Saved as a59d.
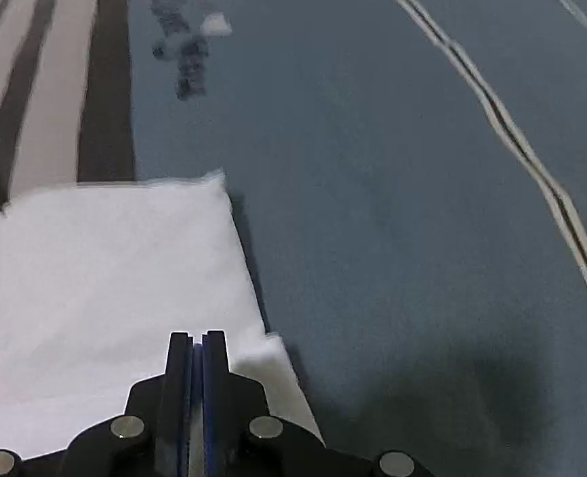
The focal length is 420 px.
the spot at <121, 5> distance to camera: 0.356 metres.
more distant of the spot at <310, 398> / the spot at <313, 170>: The spot at <313, 170>.
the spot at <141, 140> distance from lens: 0.254 metres.
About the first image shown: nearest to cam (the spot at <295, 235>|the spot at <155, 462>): The spot at <155, 462>.
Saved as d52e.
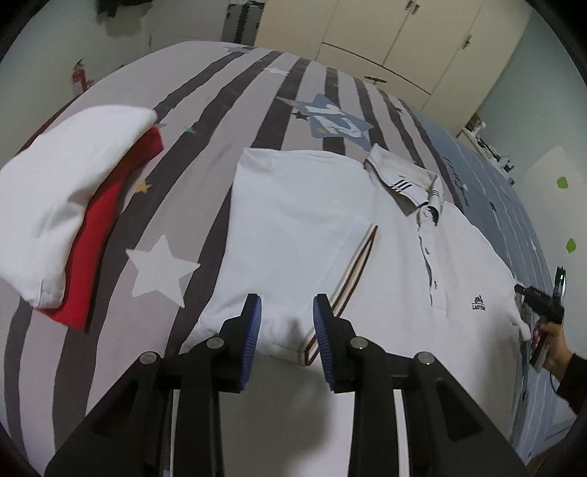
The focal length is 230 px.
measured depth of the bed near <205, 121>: 0.290 metres.
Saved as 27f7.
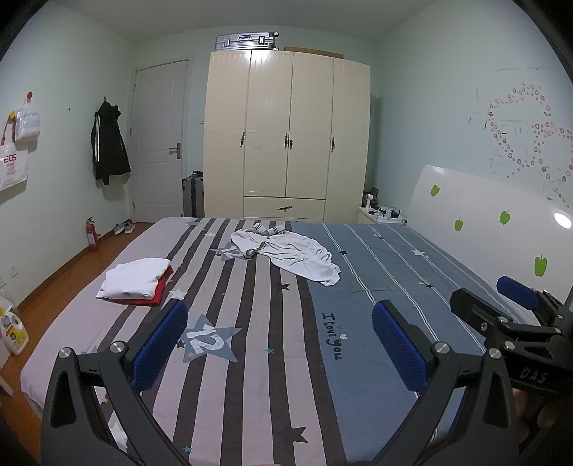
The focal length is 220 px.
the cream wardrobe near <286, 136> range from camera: 1.822 metres.
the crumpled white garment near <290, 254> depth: 0.994 metres.
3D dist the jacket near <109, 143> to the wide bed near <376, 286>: 2.799 metres.
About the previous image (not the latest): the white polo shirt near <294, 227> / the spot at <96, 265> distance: 0.193 metres.
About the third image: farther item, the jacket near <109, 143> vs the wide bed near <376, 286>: The jacket.
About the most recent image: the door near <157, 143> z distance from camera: 2.244 metres.
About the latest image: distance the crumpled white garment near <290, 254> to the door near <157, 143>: 2.370 metres.
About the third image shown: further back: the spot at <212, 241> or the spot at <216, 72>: The spot at <216, 72>.
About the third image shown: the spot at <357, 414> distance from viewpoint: 0.337 metres.
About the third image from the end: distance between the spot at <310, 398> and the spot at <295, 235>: 0.080 metres.
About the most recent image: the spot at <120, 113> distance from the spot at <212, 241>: 2.297 metres.
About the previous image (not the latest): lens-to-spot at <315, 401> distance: 0.144 metres.
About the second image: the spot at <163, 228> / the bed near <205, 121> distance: 0.198 metres.
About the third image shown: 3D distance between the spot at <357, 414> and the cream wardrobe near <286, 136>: 1.952 metres.
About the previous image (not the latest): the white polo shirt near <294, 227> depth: 0.222 metres.
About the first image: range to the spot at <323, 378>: 0.173 metres.
